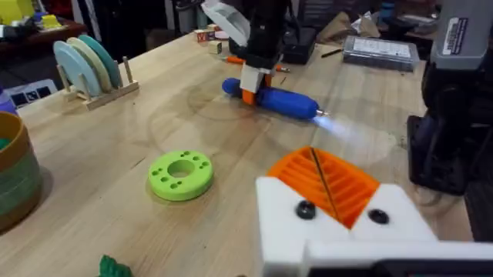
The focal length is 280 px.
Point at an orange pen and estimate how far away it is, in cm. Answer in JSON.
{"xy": [232, 58], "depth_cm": 78.5}
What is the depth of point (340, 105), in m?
0.594
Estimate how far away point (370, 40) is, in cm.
87.5
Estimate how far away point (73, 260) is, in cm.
30.0
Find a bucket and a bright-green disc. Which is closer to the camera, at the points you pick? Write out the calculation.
Bucket: pixel (21, 181), depth ≈ 31.9 cm
Bright-green disc: pixel (180, 171), depth ≈ 41.1 cm
Compare the depths: 31.9 < 41.1
Closer: bucket
